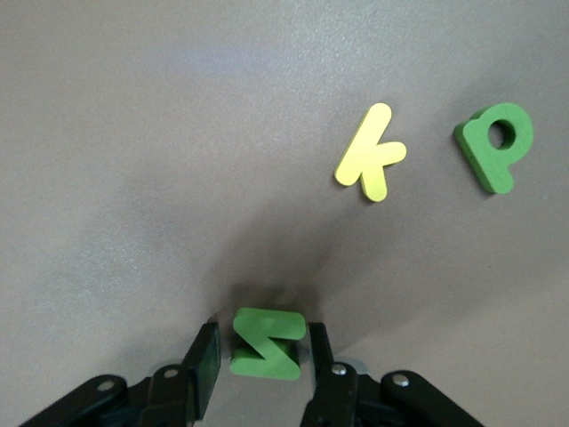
- How much distance separates the camera from the point at x=361, y=326?
- I'd say 15.5 centimetres.
- How much distance separates the camera from the point at x=209, y=43?
- I'd say 13.3 centimetres.
- How much distance separates the camera from the point at x=44, y=149?
- I'd say 14.1 centimetres.
- How much distance separates the camera from the point at x=260, y=224?
- I'd say 14.6 centimetres.
- How much distance separates the camera from the point at x=296, y=232?
- I'd say 14.7 centimetres.
- How much distance separates the camera from the point at x=485, y=181?
- I'd say 13.6 centimetres.
- Does the gap between the lens and the point at x=228, y=114 exceed 30 centimetres?
- no
